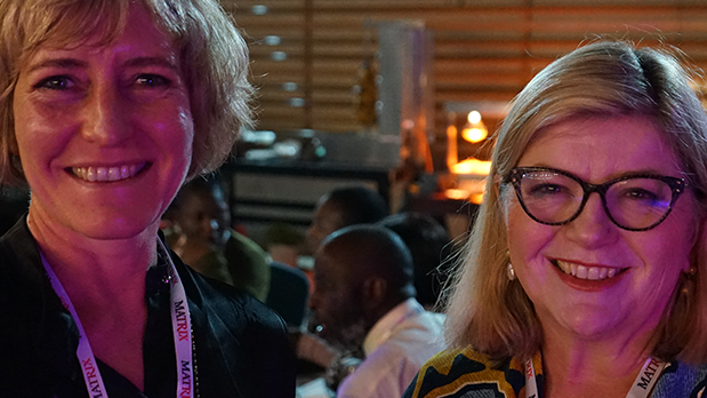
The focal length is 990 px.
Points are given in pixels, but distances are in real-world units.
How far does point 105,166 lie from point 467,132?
21.0 ft

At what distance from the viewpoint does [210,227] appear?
432cm

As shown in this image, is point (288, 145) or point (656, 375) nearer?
point (656, 375)

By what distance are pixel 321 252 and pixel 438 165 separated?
524 cm

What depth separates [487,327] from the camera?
1.60 m

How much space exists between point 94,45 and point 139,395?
0.46 metres

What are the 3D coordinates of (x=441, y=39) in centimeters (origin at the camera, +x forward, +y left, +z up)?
(919, -82, 148)

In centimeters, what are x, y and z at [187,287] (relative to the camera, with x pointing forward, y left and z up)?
(152, 25, -14)

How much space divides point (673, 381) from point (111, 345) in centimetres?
80

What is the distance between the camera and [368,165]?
846 centimetres

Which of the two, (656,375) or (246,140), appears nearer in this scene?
(656,375)

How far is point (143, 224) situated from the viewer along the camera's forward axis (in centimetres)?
133

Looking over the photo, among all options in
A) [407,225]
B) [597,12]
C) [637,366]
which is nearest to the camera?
[637,366]

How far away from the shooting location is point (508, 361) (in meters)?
1.58

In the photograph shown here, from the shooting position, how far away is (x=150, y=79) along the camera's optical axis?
132cm

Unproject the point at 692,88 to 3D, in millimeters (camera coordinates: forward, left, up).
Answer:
(1480, -512, 166)

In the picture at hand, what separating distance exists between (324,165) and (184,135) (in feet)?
23.3

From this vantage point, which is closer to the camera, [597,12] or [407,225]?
[407,225]

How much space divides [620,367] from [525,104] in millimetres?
425

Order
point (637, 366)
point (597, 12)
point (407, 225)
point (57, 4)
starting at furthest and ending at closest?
point (597, 12) → point (407, 225) → point (637, 366) → point (57, 4)

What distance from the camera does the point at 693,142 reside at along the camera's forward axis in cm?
144

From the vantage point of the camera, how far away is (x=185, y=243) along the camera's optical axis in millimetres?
4222

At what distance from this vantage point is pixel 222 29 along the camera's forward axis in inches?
58.1
